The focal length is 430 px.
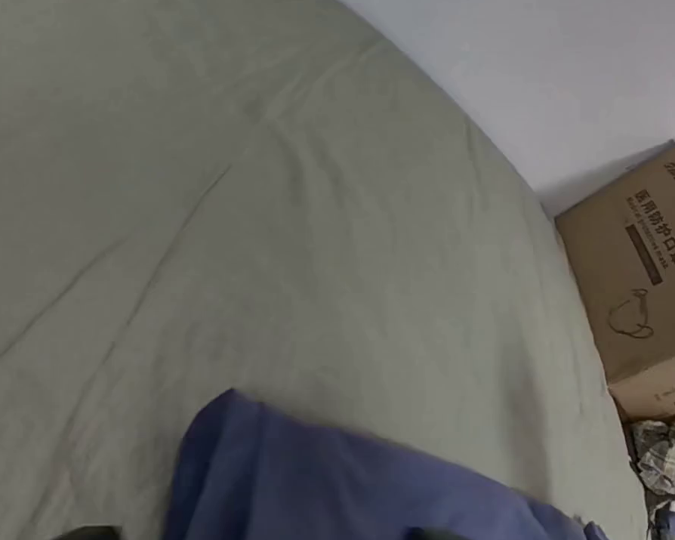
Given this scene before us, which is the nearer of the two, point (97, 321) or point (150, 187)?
point (97, 321)

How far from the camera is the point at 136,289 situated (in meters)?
0.19

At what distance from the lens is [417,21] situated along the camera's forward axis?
36.29 inches

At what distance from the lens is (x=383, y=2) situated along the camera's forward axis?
0.90 metres

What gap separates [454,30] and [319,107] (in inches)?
27.95

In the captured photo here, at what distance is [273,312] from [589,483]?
1.866 feet

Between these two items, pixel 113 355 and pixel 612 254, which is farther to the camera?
pixel 612 254

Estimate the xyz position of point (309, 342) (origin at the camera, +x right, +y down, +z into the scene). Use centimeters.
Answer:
(-1.6, 4.3, 25.4)

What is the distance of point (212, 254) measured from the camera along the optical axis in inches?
9.28

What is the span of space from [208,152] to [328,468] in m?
0.21

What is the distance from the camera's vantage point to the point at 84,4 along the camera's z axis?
280mm

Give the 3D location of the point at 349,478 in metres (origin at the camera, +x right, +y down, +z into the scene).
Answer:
(0.009, 0.112, 0.214)

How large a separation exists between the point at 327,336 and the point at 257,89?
242 mm

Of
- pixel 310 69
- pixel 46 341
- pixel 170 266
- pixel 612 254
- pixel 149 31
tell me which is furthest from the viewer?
pixel 612 254

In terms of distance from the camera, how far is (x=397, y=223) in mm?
415

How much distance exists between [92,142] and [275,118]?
181 mm

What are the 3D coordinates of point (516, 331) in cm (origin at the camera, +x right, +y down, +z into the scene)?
(22.8, 7.0, 51.4)

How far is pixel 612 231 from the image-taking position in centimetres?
107.8

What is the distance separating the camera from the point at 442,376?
1.115ft

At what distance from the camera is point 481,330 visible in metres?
0.44

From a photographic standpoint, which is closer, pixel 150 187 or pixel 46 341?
pixel 46 341

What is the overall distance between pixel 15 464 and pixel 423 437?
25.3 cm

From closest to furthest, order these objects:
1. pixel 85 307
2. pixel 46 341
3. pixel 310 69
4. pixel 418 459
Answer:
pixel 46 341 → pixel 85 307 → pixel 418 459 → pixel 310 69
